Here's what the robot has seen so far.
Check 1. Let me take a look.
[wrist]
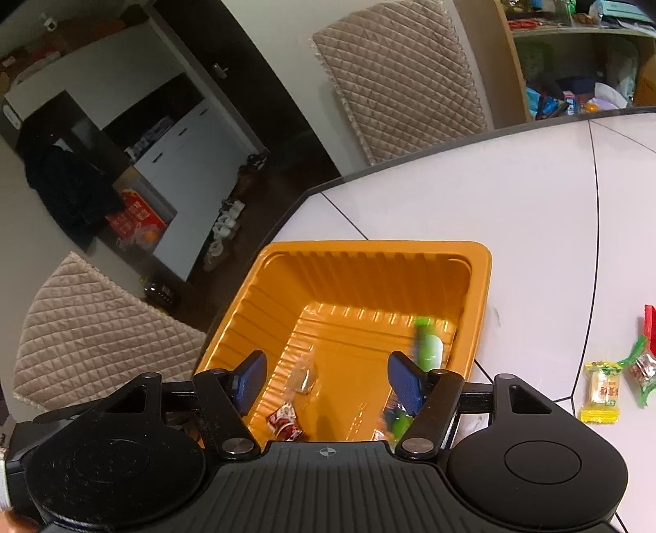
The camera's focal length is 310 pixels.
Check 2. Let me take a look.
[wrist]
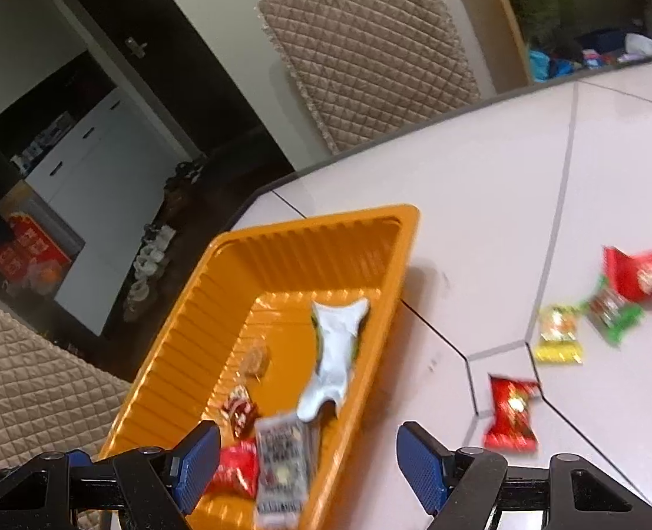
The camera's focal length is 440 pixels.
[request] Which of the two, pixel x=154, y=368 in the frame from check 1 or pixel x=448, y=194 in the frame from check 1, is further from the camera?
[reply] pixel x=154, y=368 in the frame from check 1
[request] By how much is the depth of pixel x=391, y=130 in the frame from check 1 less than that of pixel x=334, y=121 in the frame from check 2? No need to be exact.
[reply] 23 centimetres
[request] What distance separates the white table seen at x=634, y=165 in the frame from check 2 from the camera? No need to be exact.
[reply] 33 centimetres
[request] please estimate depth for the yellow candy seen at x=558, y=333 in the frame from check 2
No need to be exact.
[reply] 26 centimetres
